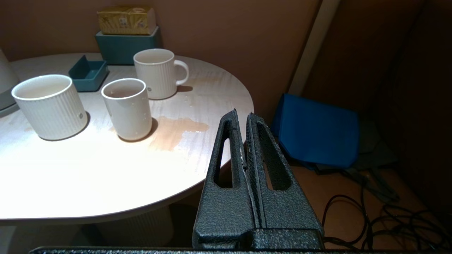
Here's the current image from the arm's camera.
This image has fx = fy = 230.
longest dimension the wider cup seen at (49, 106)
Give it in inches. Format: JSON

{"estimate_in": 5}

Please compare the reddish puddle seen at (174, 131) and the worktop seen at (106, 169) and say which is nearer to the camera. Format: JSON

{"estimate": "worktop"}

